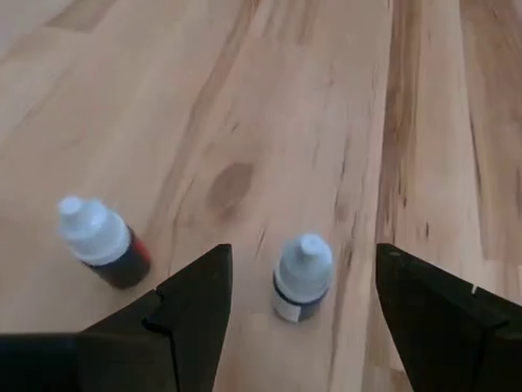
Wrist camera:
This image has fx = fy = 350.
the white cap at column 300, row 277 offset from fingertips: Left 0.1 in / down 0.1 in / back 0.3 in
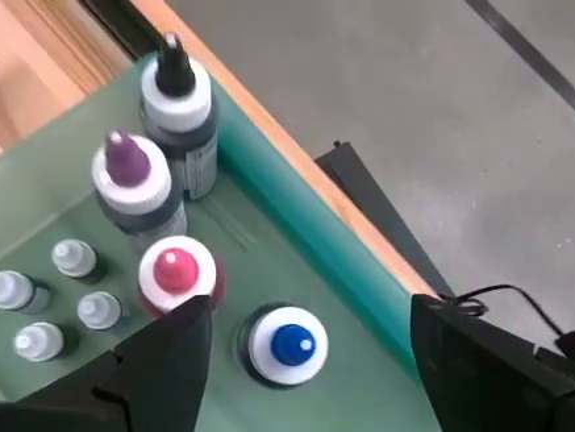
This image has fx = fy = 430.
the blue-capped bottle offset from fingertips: Left 0.2 in / down 1.1 in / forward 1.0 in
